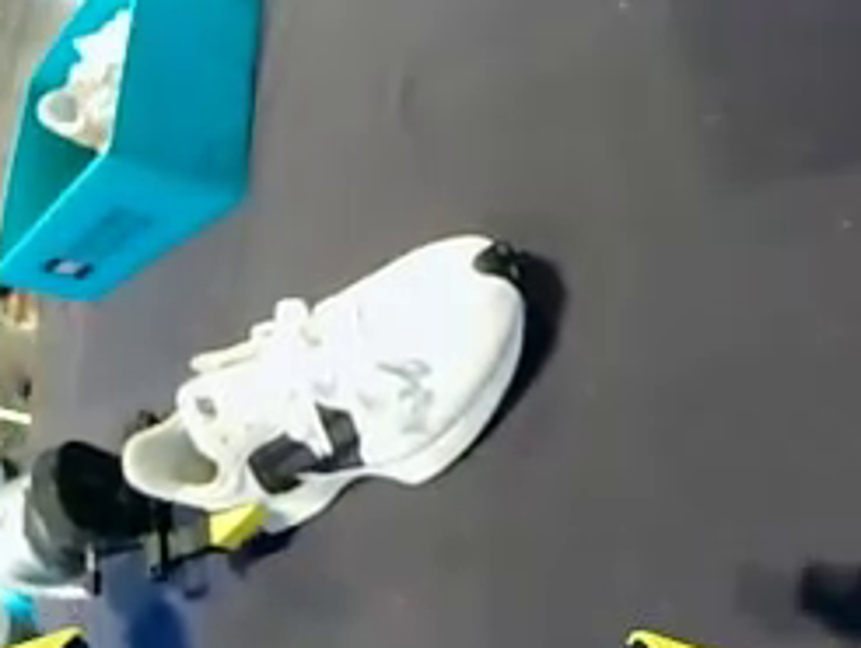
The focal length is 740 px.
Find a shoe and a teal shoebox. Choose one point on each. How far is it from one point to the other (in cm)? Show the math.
Shoe: at (386, 376), depth ≈ 37.0 cm
Teal shoebox: at (89, 218), depth ≈ 66.1 cm
Gap in the image plane ≈ 31.2 cm
Depth gap = 66.1 - 37.0 = 29.1 cm
Straight-line distance = √(gap in the image plane² + depth gap²) = √(31.2² + 29.1²) = 42.7 cm
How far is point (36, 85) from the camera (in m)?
0.874
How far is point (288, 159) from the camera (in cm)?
60.2
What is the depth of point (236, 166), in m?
0.641
